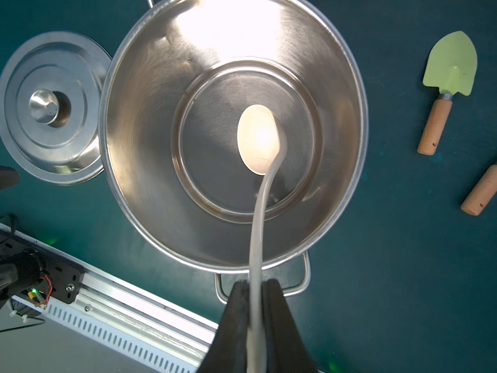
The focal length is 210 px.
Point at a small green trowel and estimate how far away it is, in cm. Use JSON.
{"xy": [452, 66], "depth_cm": 33.2}
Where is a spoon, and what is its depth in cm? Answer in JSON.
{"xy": [261, 148], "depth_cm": 28.1}
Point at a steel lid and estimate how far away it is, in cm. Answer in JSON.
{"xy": [52, 78], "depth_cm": 37.1}
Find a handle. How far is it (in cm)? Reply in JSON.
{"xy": [443, 103], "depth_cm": 32.6}
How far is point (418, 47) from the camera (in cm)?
34.3
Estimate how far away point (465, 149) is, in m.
0.35
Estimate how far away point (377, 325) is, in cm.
36.9
